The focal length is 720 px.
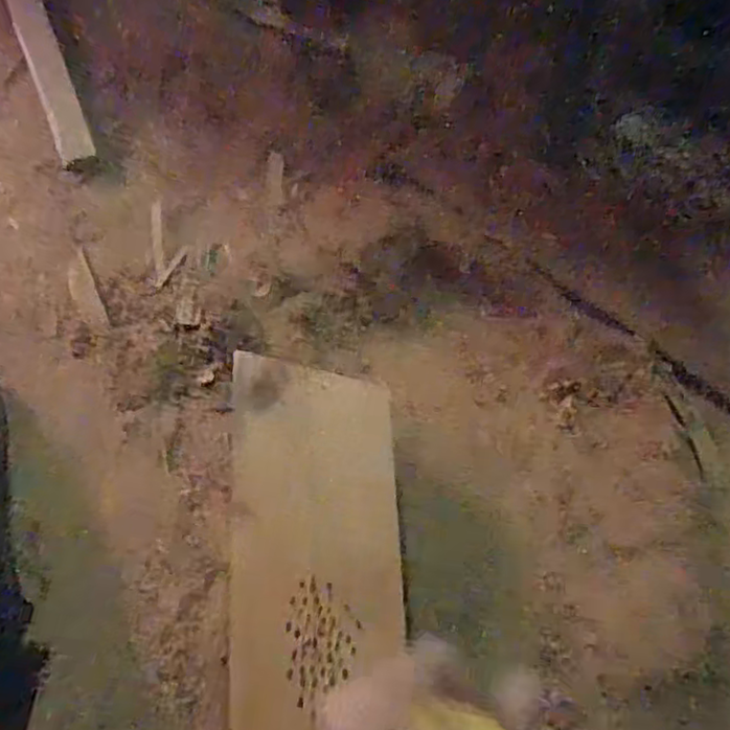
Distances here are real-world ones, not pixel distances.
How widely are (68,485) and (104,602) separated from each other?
0.353 ft

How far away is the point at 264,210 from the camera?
2.478ft

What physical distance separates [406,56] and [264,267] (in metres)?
0.295

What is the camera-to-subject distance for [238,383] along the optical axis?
576mm

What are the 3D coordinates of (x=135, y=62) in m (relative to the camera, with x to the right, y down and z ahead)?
(-0.264, -0.348, 0.831)

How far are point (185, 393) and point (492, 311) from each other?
0.307m

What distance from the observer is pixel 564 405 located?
26.70 inches

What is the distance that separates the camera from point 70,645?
1.794 feet

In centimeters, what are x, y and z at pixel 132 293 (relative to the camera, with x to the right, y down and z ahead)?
(-22.4, -6.9, 69.5)

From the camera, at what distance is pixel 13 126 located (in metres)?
0.803

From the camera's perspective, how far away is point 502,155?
73.3 cm

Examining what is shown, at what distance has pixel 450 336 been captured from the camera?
2.363 feet

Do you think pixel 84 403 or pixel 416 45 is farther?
pixel 416 45

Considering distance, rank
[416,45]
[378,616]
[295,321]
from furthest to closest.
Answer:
[416,45] > [295,321] > [378,616]

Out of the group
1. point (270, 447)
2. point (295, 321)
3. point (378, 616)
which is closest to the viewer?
point (378, 616)

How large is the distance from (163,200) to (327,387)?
30.8 cm

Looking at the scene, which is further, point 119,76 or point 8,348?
point 119,76

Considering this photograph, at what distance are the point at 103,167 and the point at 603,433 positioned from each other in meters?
0.579

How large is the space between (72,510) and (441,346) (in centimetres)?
36.8

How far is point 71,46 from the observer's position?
832mm

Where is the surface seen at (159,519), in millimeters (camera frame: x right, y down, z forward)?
(-170, 128, 598)

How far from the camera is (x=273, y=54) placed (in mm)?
847
